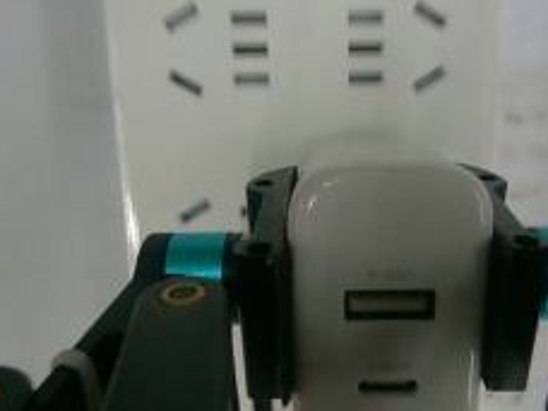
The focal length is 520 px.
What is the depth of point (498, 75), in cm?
14.6
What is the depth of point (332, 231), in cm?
8.7
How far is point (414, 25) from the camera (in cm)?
11.4
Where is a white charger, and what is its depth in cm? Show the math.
Position in the image: (390, 210)
Opposite edges: (294, 304), (484, 304)
Apparent span = 484 - 294 = 190 px
Real span ≈ 3.3 cm
Depth = focal length × real span / apparent span = 520 × 3.3 / 190 = 9.0 cm
